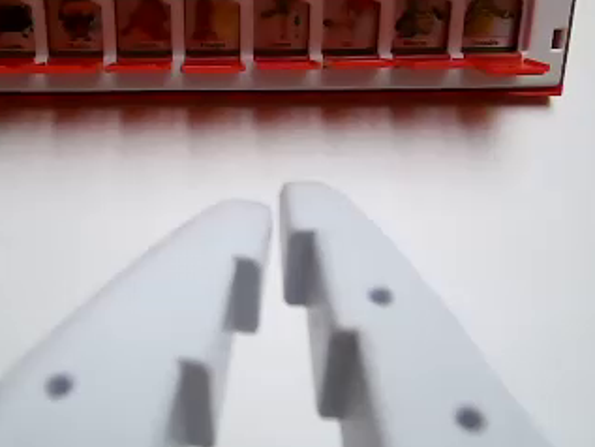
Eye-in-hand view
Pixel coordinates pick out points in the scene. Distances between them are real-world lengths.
Input: Measure how far pixel (68, 414) and pixel (353, 224) are from each other.
Output: approx. 4.9 centimetres
Input: Find the real distance, not the image one, between pixel (218, 173) and pixel (126, 79).
Output: approx. 6.0 centimetres
Input: How much more distant from the viewpoint is pixel (218, 173) than pixel (68, 414)?
Output: approx. 22.5 centimetres
Input: Work out how far pixel (126, 79) is from the camera's viewpoint.
Output: approx. 28.3 centimetres
Input: How far is pixel (98, 29) from me, looking through this camera?
Output: approx. 28.0 centimetres
